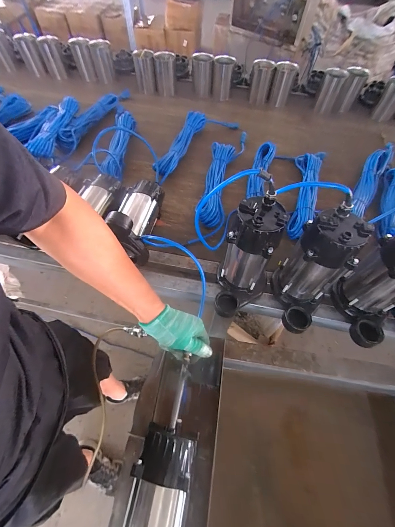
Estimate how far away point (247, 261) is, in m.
0.432
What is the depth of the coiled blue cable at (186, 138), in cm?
84.1
